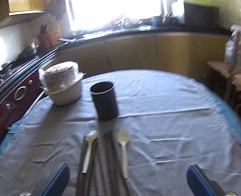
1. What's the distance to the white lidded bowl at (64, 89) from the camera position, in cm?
Roughly 53.4 centimeters
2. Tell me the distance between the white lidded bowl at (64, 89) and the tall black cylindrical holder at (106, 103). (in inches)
Roughly 8.3 inches
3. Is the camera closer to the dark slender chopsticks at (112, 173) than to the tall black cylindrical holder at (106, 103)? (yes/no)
Yes
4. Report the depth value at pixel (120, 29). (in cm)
Roughly 142.9 centimeters
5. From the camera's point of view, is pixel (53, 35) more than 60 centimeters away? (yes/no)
Yes
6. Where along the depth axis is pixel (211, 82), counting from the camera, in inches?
Roughly 49.8 inches
